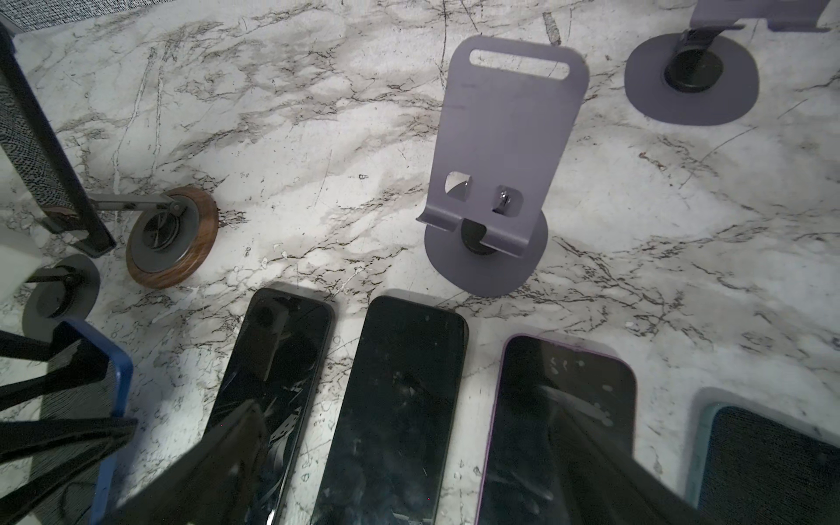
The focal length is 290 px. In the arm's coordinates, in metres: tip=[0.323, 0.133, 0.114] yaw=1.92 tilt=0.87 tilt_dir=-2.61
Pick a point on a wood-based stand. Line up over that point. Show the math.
Wood-based stand: at (172, 236)
Going straight down, the gripper lands at: (442, 404)
Offset right in the picture ~ -0.238 m
Offset up in the picture ~ 0.123 m
Picture right, in the arm's axes = (cos(yaw), sin(yaw)) = (cos(1.92), sin(1.92)) = (-0.342, 0.940)
Picture up, in the arm's axes = (-sin(yaw), cos(yaw)) = (-0.940, -0.342)
Move = offset right * picture right + offset up * picture up = -0.238 * (-0.342, 0.940) + 0.123 * (-0.940, -0.342) = (-0.034, -0.266) m
Goal = tip + move = (0.323, 0.133) + (-0.034, -0.266) = (0.289, -0.133) m
Distance to move = sqrt((-0.034)**2 + (-0.266)**2) = 0.268 m
Lined up to begin with (within 0.02 m)? 0.268 >= 0.02, so no
